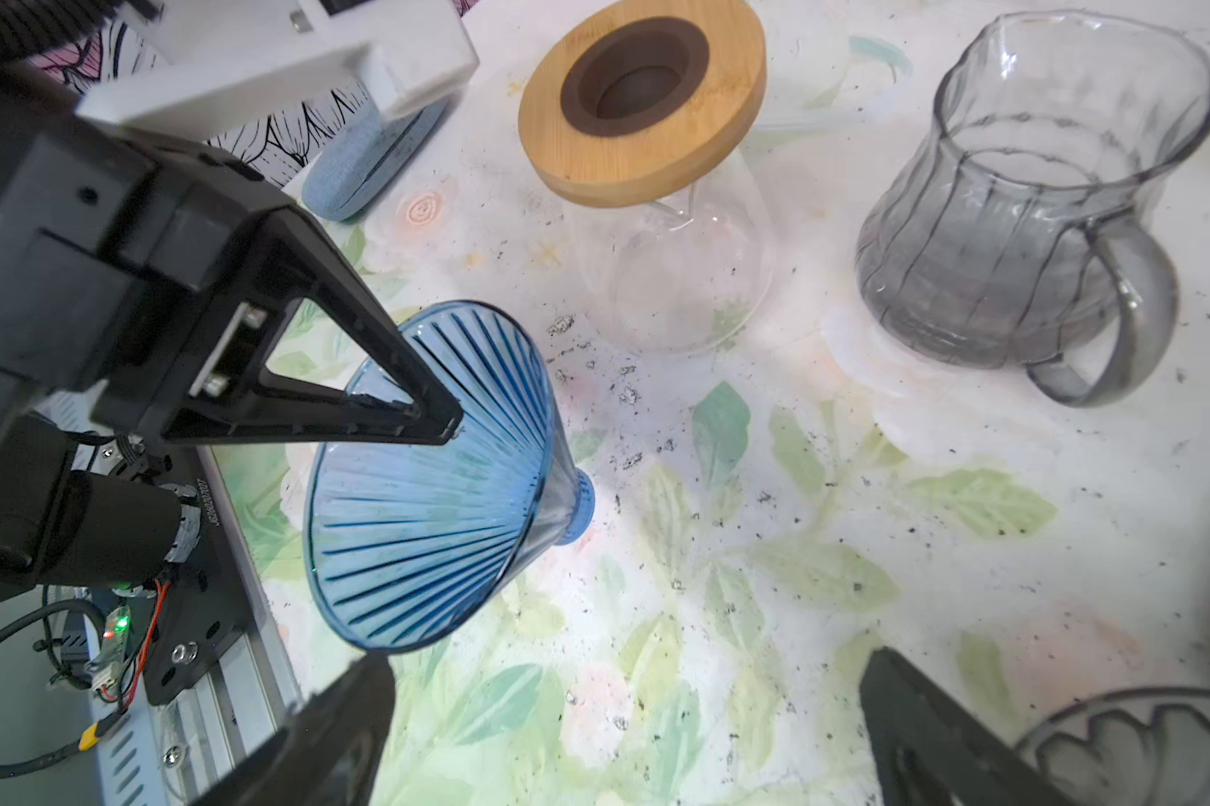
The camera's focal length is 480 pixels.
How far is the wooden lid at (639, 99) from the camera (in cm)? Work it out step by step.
Real size ≈ 9.6 cm
Edge pixels: (530, 159), (763, 32)
Size in the image = √((763 - 530)² + (159 - 32)²) = 265 px
Distance = focal length · real size / size in the image = 480 · 9.6 / 265 = 17.4 cm
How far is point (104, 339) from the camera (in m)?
0.103
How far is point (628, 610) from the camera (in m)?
0.233
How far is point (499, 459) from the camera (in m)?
0.185
